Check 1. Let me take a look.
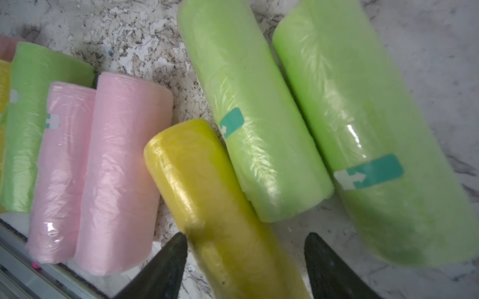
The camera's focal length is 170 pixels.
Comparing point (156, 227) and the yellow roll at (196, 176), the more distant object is point (156, 227).
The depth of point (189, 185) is 3.7 inches.
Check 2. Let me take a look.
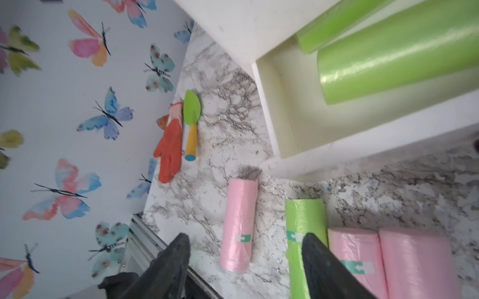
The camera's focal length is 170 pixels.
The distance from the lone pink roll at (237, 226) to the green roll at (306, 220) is 4.2 inches.
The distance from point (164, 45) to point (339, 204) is 26.7 inches.
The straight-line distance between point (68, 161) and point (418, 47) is 25.9 inches.
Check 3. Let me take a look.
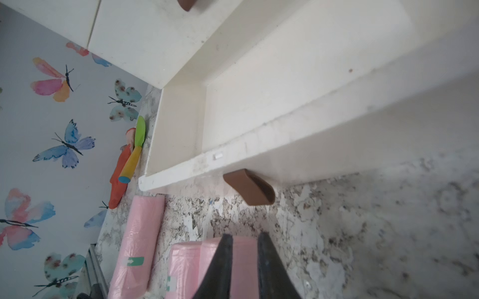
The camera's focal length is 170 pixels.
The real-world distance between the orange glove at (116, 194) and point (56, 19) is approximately 15.9 inches.
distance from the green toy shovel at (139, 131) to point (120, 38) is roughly 14.4 inches
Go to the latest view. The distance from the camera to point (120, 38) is 6.4 inches.
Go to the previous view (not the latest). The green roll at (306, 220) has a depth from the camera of 8.1 inches.
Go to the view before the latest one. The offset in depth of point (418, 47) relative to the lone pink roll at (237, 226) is -5.7 inches.
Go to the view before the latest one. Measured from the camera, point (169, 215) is 17.5 inches away.
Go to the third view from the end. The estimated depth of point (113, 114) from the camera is 4.3 inches.
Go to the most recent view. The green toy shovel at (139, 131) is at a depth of 18.9 inches.
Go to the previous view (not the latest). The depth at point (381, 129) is 3.7 inches.
